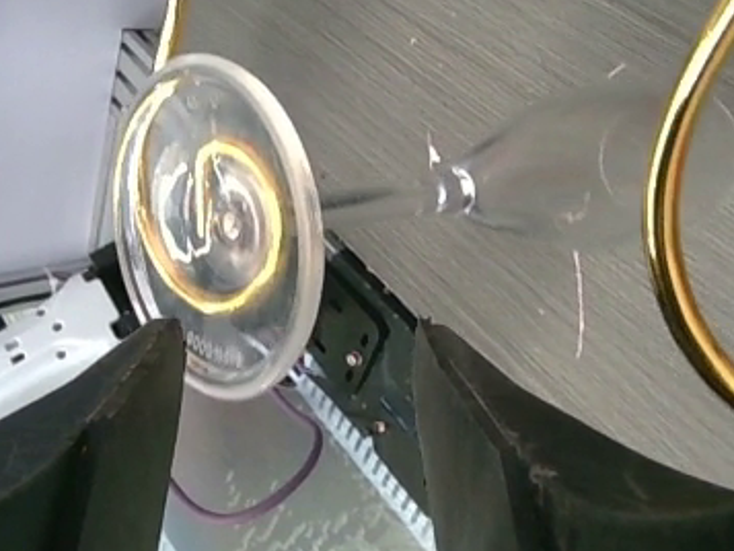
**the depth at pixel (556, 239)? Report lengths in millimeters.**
Approximately 435 millimeters

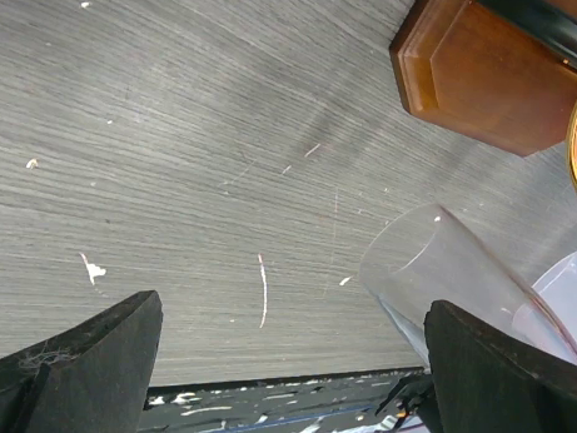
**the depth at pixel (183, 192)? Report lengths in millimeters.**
Approximately 242 millimeters

